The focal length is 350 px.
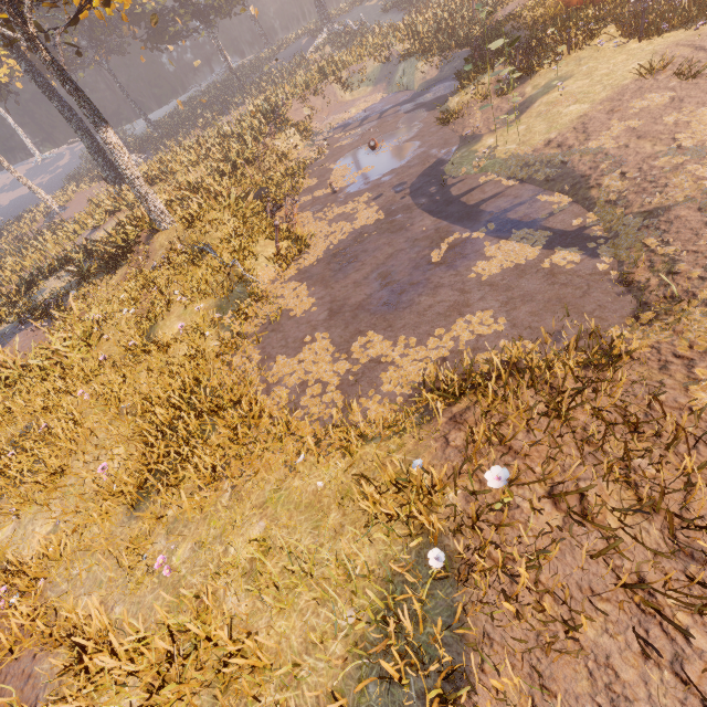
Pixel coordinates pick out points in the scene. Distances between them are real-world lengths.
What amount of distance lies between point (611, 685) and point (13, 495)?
10.4 metres

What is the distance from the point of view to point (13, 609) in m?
5.30

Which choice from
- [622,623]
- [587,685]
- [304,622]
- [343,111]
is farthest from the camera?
[343,111]

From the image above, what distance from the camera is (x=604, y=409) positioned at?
407 centimetres

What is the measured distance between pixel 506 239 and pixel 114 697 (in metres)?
9.19

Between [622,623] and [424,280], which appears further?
[424,280]

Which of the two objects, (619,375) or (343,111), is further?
(343,111)

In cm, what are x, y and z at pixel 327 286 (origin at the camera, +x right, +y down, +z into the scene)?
(-66, -170, 902)

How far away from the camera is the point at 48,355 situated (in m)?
11.0

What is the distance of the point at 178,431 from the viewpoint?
22.1 feet

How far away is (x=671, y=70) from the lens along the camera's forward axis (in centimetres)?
818

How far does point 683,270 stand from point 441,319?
343cm

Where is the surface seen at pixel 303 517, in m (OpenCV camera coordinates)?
(-0.63, 2.07, 4.46)

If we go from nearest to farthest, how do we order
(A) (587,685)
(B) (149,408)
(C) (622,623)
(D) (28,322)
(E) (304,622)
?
(A) (587,685)
(C) (622,623)
(E) (304,622)
(B) (149,408)
(D) (28,322)

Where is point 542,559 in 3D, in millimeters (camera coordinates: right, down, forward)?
(1635, 1778, 3051)

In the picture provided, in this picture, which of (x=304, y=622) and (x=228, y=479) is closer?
(x=304, y=622)

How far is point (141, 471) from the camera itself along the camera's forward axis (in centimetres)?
618

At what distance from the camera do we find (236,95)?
44375mm

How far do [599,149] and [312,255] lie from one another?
290 inches

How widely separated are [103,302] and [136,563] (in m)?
10.5

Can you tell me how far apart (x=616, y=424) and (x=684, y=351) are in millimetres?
1531

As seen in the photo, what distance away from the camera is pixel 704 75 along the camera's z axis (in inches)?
316

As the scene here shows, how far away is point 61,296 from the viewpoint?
15.9 metres
